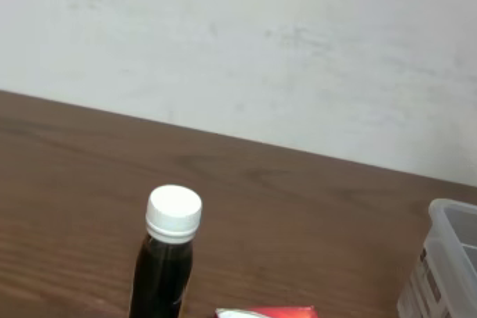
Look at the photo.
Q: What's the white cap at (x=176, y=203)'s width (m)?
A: 0.028 m
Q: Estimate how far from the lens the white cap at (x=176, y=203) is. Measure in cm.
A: 23.9 cm
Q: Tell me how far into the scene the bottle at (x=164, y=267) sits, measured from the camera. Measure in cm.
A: 25.0 cm
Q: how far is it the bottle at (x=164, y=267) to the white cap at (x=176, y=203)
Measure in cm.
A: 3.8 cm
